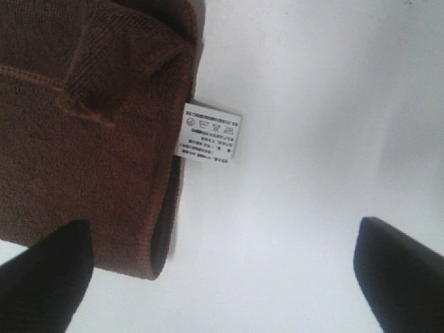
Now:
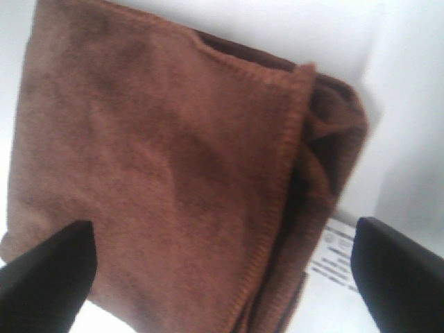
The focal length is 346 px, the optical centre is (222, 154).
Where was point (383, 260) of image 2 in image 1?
on the gripper
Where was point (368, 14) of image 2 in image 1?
out of view
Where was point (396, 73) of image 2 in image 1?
out of view
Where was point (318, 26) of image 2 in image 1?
out of view
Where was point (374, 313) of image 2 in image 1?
on the gripper
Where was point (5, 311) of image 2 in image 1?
on the gripper
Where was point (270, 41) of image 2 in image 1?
out of view
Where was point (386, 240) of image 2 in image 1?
on the gripper
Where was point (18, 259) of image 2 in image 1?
on the gripper
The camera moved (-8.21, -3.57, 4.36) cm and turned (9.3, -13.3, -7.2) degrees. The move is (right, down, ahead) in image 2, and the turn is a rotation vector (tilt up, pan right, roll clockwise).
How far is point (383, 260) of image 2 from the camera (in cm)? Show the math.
Match in image 1: it moves with the camera, so can't triangulate
Depth ≈ 10.0 cm
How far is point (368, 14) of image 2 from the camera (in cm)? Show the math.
Match in image 1: out of view, so can't triangulate
Depth ≈ 13.1 cm
